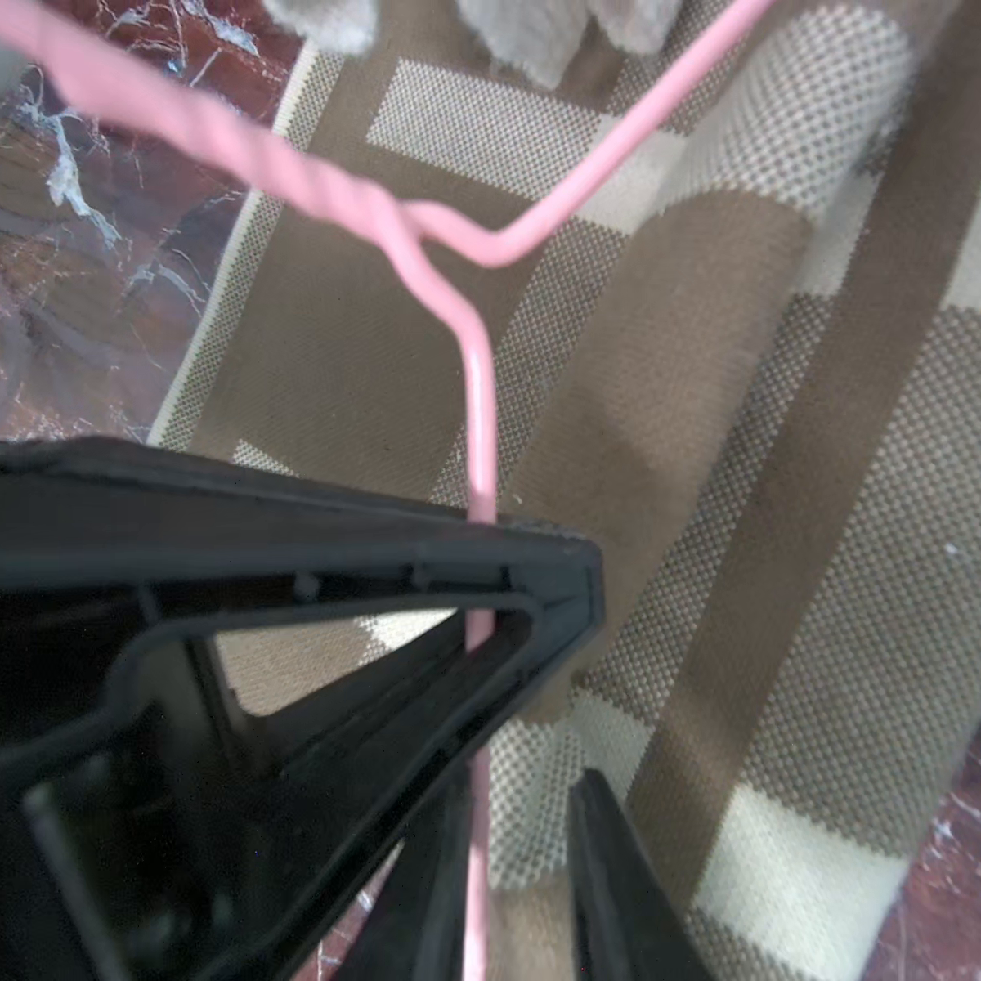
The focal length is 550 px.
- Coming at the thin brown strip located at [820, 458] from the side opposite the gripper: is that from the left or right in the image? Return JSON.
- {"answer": "right"}
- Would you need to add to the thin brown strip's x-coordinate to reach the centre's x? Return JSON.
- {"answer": "no"}
